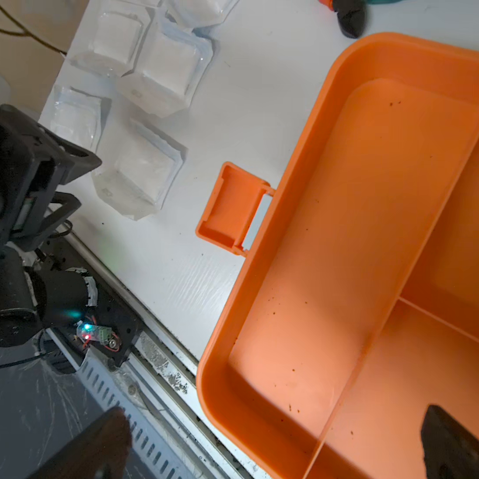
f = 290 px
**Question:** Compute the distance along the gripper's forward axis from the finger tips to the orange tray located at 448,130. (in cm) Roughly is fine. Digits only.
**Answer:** 13

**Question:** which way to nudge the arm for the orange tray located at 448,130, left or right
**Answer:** right

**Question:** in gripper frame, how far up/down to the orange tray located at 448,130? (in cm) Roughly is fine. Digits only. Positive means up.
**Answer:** 7

